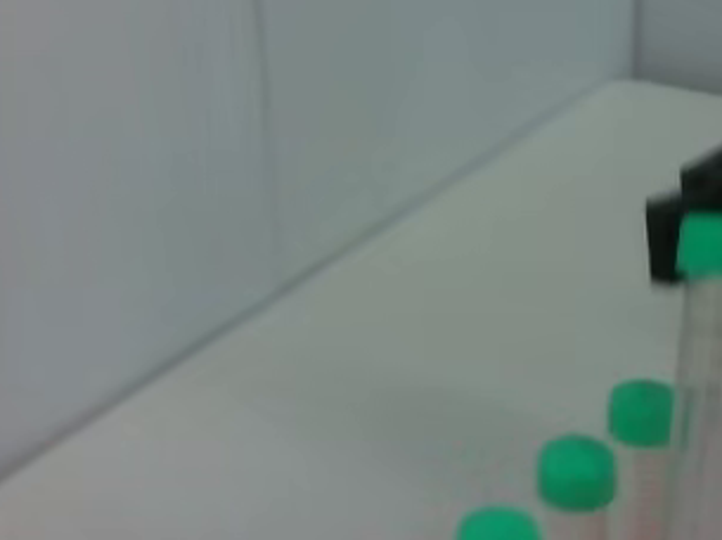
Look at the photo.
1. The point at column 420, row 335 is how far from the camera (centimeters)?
67.2 cm
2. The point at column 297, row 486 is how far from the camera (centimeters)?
57.1 cm
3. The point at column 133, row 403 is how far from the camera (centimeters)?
63.0 cm
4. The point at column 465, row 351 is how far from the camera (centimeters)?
65.7 cm
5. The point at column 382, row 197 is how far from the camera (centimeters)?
76.6 cm
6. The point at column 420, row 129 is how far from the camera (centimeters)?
77.9 cm
